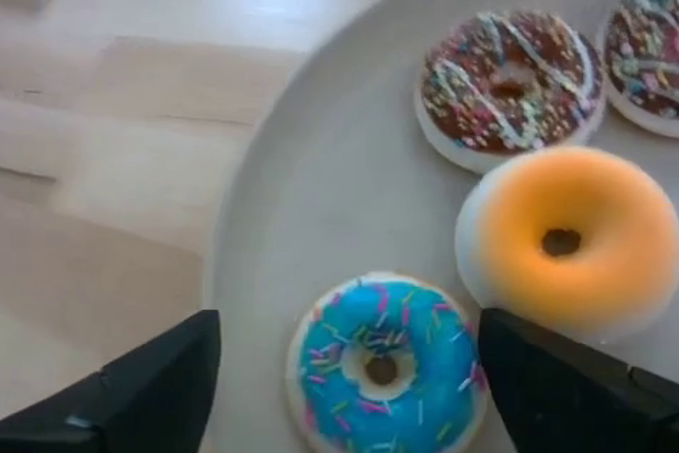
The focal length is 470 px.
Suppose you drive the end effector forward by 0.03m. Would you still come up short of the white plate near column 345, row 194? Yes or no?
Answer: yes
Is the orange donut near column 592, row 288 sitting left or right of the fingertips?
Answer: right
If the end effector wanted to touch the blue-iced donut near column 387, row 387, how should it shift along each of its own axes, in m? Number only. Positive means right and down and forward.
Answer: 0.006, 0.013, -0.002
How far up or down in the gripper frame must the TCP shift to be aligned with the white plate, in m? Number only. Positive means down.
Answer: -0.022
